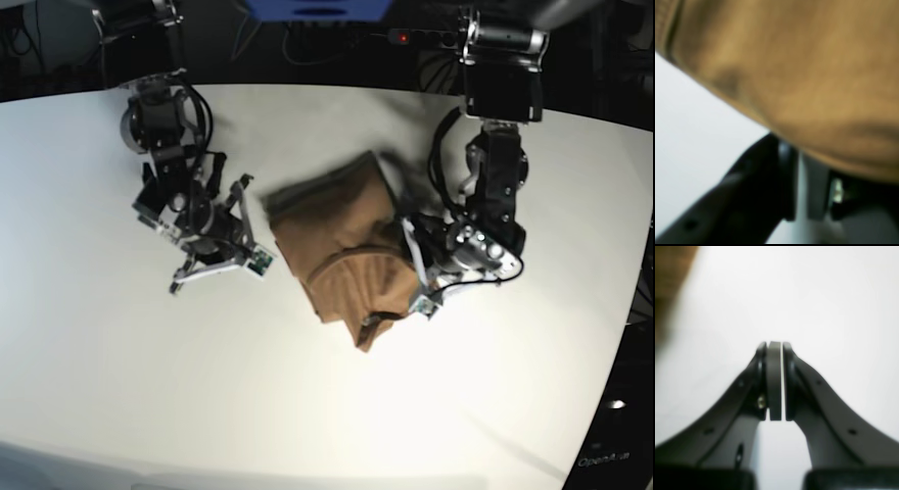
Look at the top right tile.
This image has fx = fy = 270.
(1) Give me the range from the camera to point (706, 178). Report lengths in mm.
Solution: 120 millimetres, roughly.
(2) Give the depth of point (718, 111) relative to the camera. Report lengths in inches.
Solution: The camera is 4.5 inches from point (718, 111).
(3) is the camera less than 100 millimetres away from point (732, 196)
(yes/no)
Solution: yes
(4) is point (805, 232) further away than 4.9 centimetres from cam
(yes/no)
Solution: yes
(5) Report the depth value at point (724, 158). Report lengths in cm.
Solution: Close to 11.7 centimetres.
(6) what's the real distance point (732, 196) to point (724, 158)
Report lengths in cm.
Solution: Close to 4.7 centimetres.
